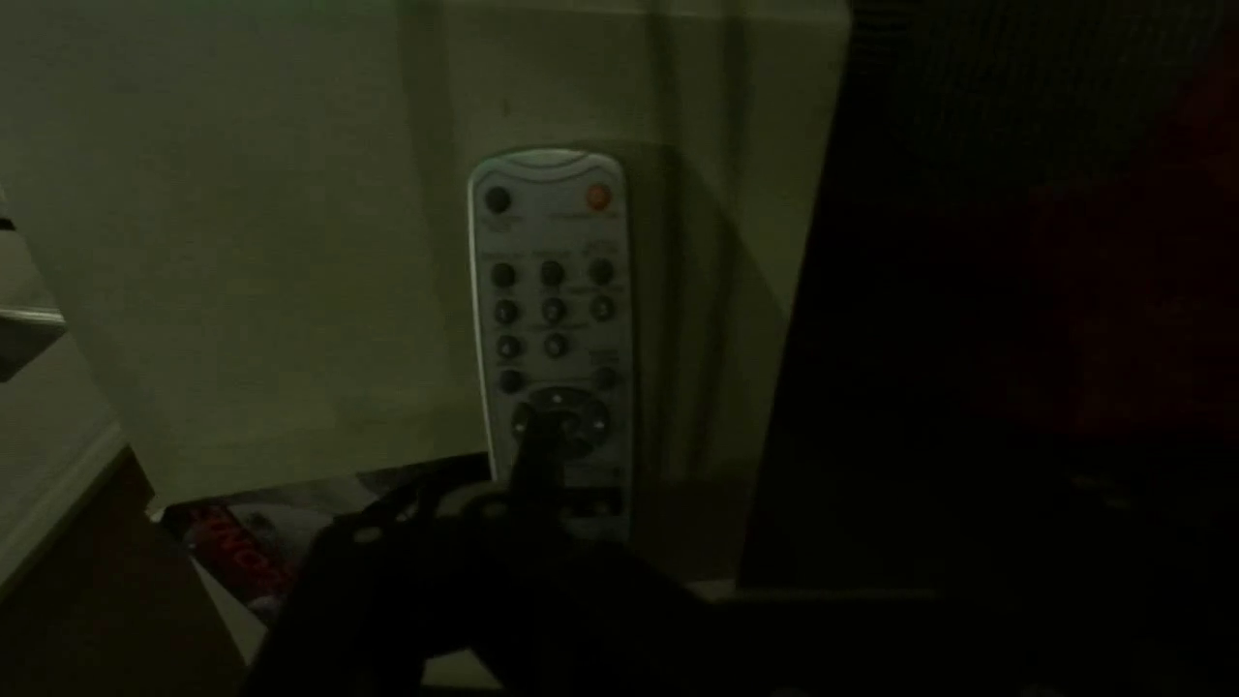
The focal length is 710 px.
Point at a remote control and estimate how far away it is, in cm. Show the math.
Position in the image: (557, 324)
Endpoints: (477, 350), (634, 341)
Apparent size = √((634 − 477)² + (350 − 341)²) = 157 px
Real size ≈ 4.8 cm
Distance from the camera = focal length × real size / apparent size = 710 × 4.8 / 157 = 21.7 cm
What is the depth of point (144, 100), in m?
0.20
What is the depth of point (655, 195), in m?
0.21
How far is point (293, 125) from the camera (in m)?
0.21
